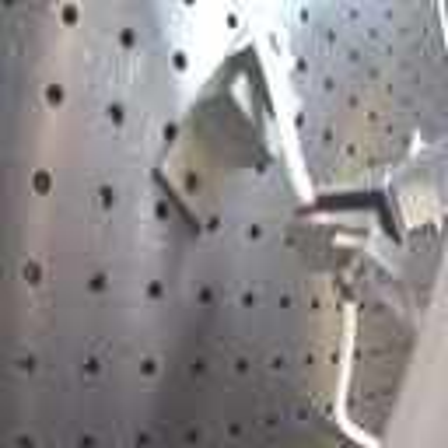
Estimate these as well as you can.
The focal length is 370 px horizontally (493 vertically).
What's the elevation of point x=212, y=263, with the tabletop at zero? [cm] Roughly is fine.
0 cm
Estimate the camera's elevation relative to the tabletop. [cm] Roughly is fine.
13 cm
